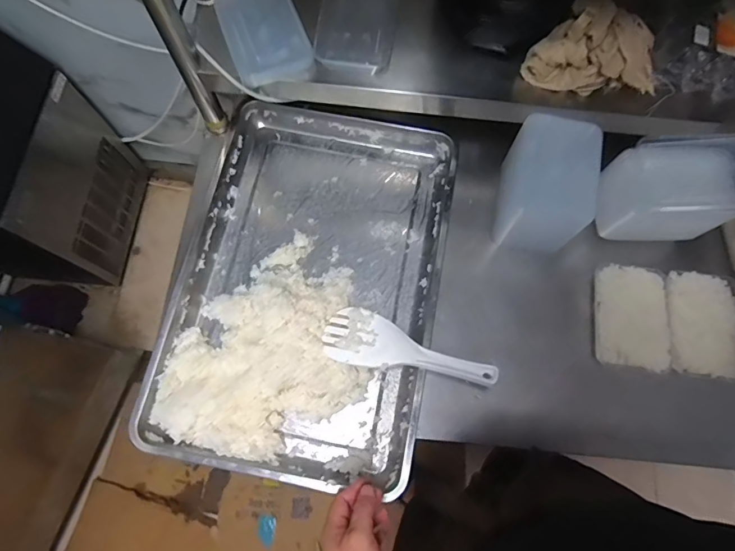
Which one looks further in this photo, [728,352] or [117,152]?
[117,152]

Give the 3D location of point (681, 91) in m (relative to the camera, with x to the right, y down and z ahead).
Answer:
(0.468, -0.274, 0.653)

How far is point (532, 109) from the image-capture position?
665 mm

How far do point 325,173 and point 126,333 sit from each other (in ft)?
3.57

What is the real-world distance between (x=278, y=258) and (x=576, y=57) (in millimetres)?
536

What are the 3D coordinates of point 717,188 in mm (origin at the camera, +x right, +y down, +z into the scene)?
(511, -128, 640)

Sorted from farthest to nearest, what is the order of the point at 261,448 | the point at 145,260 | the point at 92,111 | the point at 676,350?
1. the point at 145,260
2. the point at 92,111
3. the point at 676,350
4. the point at 261,448

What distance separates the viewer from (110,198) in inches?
55.06

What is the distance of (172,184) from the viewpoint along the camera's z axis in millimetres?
1652

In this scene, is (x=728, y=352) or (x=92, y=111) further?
(x=92, y=111)

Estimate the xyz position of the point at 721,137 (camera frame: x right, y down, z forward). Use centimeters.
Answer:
(50.9, -19.9, 62.9)

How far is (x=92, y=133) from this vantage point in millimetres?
1296

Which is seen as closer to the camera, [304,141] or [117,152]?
[304,141]

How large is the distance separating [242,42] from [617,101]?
1.867 ft

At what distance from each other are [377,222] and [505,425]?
38.3 cm

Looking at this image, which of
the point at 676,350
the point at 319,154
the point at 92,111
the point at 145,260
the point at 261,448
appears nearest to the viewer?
the point at 261,448

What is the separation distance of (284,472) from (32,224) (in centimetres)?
96.6

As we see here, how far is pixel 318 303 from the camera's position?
0.66 m

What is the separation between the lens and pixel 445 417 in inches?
25.39

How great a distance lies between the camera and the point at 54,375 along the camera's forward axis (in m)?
1.42

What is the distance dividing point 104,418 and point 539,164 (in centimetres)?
132.9

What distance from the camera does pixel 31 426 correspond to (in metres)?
1.40

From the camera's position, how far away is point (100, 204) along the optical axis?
1357 mm
